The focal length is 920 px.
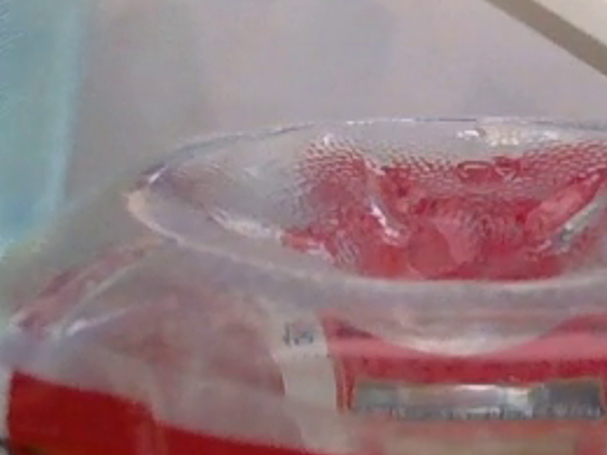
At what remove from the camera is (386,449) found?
4.2 cm

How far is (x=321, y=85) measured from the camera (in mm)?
655

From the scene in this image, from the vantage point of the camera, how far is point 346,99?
65.0cm

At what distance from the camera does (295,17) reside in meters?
0.711

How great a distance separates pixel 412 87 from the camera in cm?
67.5

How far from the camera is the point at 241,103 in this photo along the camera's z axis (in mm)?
623

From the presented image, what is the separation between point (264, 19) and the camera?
70.1 cm

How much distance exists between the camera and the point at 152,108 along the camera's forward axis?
605 millimetres
